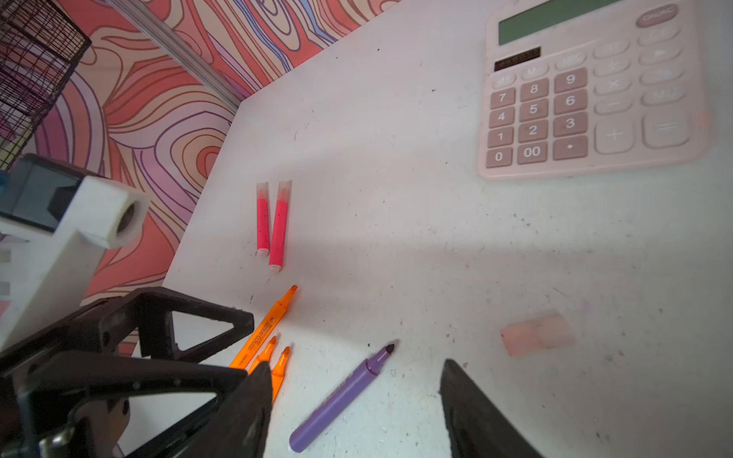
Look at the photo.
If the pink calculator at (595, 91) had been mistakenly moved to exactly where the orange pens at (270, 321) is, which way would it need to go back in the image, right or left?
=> right
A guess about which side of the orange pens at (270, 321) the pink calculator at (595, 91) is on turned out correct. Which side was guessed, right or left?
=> right
